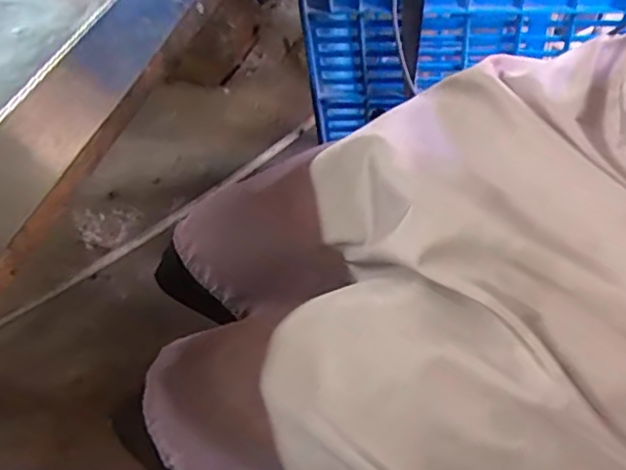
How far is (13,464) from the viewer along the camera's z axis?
3.410 ft

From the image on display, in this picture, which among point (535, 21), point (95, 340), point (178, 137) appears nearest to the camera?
point (535, 21)

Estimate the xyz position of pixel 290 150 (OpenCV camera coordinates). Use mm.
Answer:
(-41, -202, 1461)

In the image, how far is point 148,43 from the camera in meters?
0.381

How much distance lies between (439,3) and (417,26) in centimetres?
3.3

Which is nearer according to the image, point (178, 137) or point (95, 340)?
point (95, 340)

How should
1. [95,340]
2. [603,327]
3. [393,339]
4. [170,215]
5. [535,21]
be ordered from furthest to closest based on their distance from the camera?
[170,215], [95,340], [535,21], [393,339], [603,327]

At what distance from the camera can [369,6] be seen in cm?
63.6

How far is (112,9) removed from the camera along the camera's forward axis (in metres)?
0.360

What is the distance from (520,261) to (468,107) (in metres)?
0.177

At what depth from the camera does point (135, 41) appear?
14.63 inches

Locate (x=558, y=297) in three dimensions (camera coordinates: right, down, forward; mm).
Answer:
(128, 32, 284)

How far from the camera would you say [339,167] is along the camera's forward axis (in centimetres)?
42.2

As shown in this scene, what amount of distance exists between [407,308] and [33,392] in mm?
918

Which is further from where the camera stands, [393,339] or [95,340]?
[95,340]

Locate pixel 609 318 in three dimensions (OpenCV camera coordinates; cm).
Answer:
(14.6, 4.1, 26.4)

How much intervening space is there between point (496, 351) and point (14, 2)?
0.332 meters

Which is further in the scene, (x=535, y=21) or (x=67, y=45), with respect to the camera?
(x=535, y=21)

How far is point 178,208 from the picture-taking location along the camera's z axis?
1.354 metres

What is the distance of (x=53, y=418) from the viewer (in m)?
1.085

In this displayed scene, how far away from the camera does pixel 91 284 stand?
4.146ft

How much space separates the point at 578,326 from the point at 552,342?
1.6 centimetres

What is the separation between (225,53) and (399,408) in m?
1.529
